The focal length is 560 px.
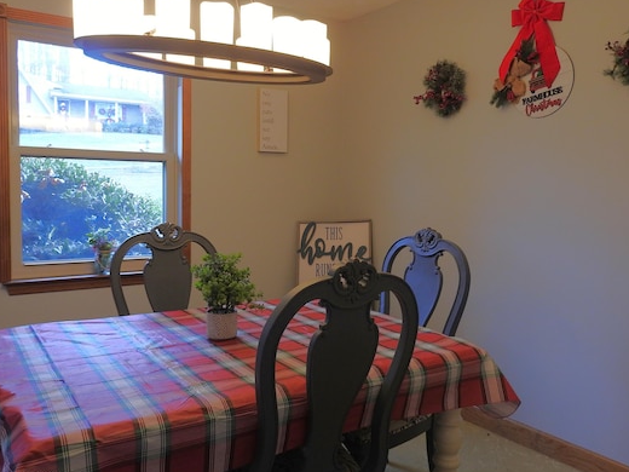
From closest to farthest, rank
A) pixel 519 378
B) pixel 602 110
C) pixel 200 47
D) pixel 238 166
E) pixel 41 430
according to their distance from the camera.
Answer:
1. pixel 41 430
2. pixel 200 47
3. pixel 602 110
4. pixel 519 378
5. pixel 238 166

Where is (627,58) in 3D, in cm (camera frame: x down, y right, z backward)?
(-71, 125, -220)

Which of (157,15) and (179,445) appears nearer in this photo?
(179,445)

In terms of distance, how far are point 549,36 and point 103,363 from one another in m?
2.28

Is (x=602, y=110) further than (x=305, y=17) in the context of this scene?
No

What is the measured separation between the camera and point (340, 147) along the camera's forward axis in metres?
3.81

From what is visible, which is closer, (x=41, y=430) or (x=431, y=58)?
(x=41, y=430)

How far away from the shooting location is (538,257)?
8.65ft

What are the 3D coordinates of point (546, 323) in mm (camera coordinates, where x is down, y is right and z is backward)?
(411, 1087, -2631)

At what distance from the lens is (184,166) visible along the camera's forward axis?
10.3 feet

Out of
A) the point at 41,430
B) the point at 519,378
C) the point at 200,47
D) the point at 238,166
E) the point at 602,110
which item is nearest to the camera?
the point at 41,430

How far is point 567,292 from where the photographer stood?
253 centimetres

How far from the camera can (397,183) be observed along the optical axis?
340 centimetres

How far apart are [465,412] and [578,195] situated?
1.32 metres

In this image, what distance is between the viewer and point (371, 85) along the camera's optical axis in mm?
3549

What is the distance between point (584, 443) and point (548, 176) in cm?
121

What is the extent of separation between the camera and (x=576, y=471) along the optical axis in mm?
2493

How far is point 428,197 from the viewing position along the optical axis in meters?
3.18

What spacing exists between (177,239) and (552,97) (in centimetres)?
180

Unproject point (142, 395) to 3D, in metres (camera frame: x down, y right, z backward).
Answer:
(0.38, -0.41, -1.36)

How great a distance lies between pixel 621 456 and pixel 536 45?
184cm

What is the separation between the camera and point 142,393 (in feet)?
4.48

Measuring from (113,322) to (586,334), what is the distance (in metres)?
1.97
